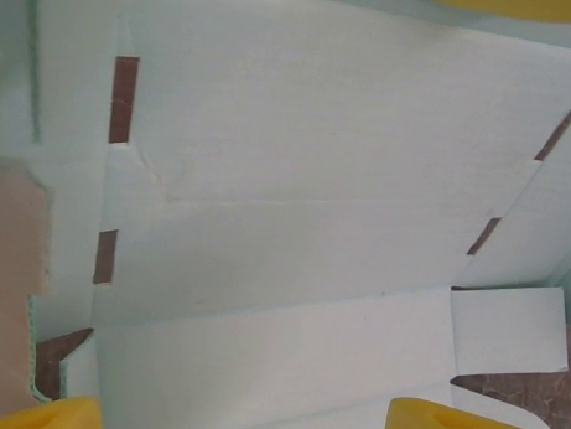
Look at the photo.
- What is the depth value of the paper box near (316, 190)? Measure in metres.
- Roughly 0.142 m.
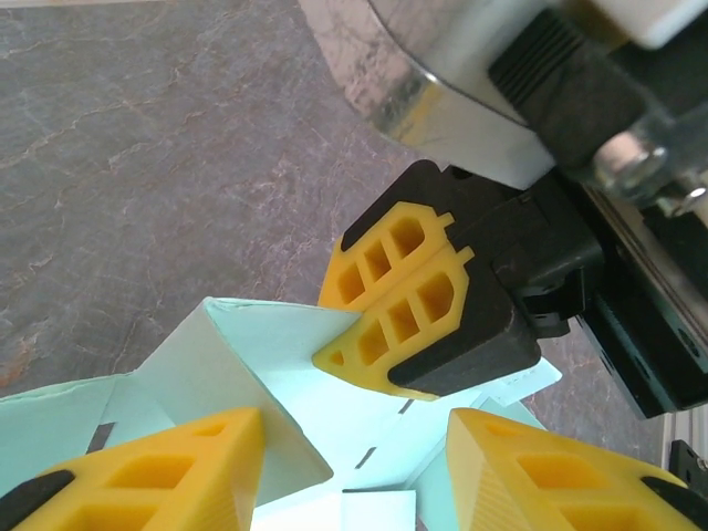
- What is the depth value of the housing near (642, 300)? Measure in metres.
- Roughly 0.096 m.
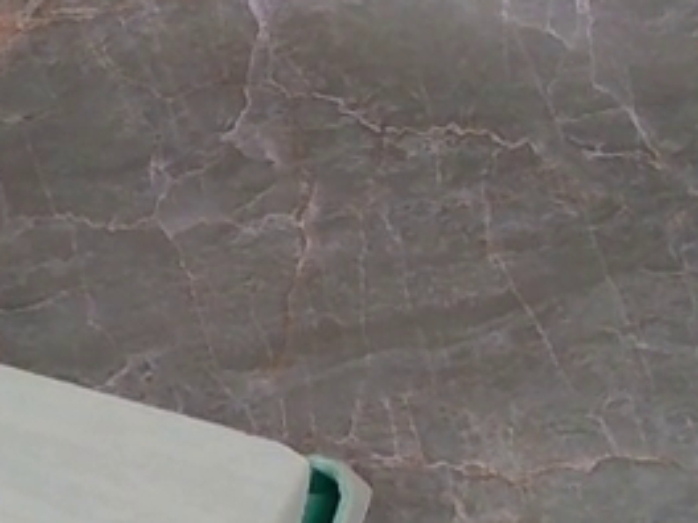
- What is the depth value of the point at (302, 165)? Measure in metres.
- Roughly 0.226 m.
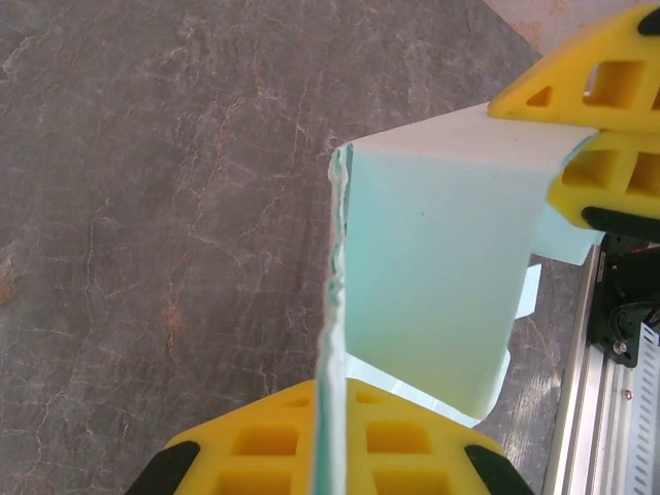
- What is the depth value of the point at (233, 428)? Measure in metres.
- Roughly 0.069 m.
